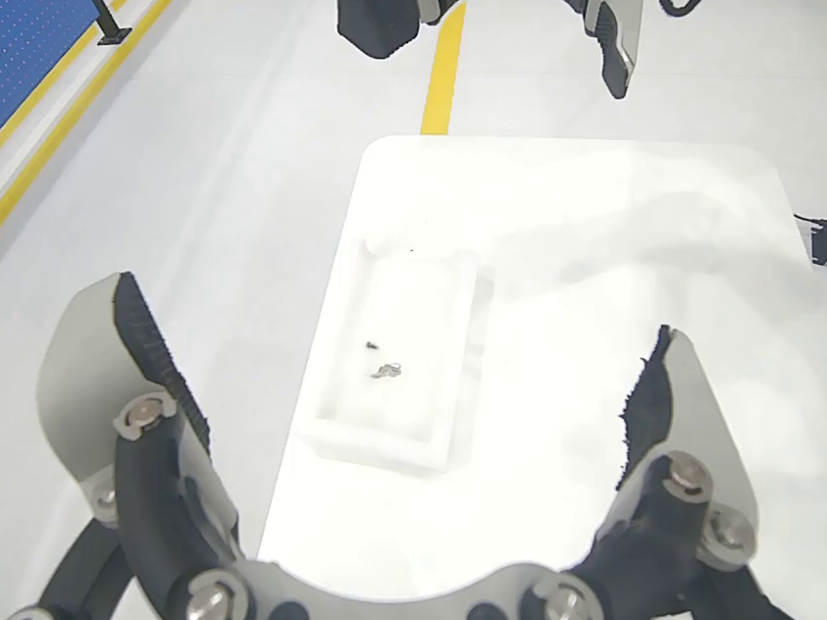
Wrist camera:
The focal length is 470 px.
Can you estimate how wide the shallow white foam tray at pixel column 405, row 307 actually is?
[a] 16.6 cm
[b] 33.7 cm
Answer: a
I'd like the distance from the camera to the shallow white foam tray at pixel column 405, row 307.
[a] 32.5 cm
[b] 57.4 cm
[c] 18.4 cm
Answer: b
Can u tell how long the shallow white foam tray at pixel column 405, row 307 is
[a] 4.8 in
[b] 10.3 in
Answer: b
